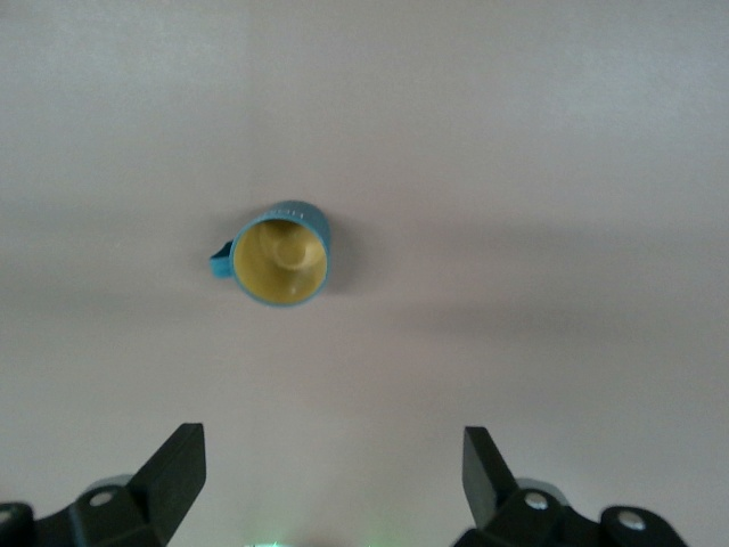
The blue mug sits 0.466 metres from the camera.
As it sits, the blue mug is 0.093 metres tall.
